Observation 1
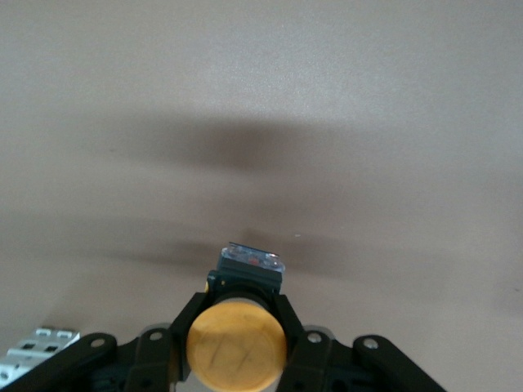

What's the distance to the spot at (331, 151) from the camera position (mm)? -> 220 mm
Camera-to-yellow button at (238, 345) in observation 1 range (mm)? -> 119 mm
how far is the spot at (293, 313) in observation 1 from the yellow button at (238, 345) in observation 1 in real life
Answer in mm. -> 30 mm
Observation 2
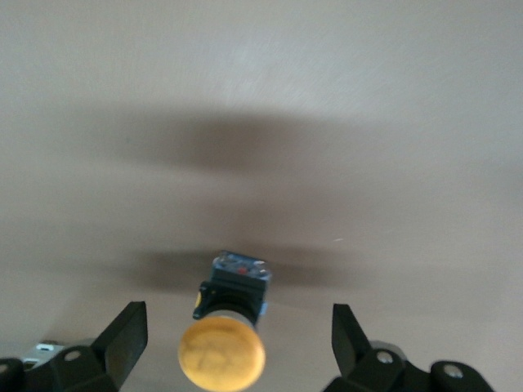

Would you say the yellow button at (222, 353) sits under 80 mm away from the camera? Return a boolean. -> false
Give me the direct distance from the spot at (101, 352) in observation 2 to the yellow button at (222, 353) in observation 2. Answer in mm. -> 49 mm
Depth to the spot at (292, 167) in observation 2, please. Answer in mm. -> 196 mm
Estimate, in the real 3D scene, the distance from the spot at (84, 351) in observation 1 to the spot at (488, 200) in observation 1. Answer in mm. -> 259 mm
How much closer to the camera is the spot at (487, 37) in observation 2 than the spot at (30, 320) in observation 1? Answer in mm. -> 77 mm
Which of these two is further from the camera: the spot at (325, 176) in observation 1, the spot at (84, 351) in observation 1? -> the spot at (325, 176) in observation 1
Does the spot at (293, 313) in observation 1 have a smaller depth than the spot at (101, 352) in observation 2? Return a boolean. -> false
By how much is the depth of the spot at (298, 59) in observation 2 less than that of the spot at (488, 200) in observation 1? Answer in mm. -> 47 mm
